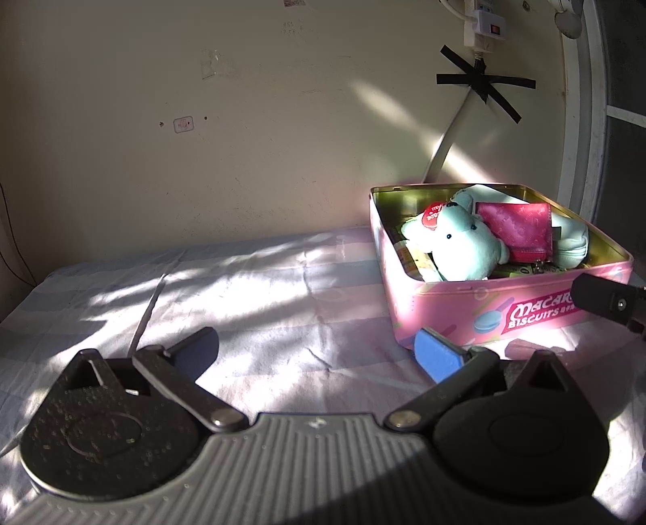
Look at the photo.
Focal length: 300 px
Could you check if the surface at (238, 297) is closer to the camera than 20 cm? Answer: No.
In this image, is the surface at (113, 98) over 70 cm away from the camera? Answer: No.
So how far is the surface at (77, 119) from the surface at (113, 98)? Reply in plain English. Answer: About 9.1 cm.
Compute the depth of the surface at (156, 222) in camera coordinates. Reply in plain English. Answer: Approximately 49.0 cm.
How distant is the surface at (288, 407) from the surface at (233, 258)? Reply in plain English. Answer: It comes to 28.7 cm.
How much greater is the camera distance to the surface at (233, 258) than to the surface at (288, 407)? Reply in plain English. Answer: 24.0 cm, approximately.
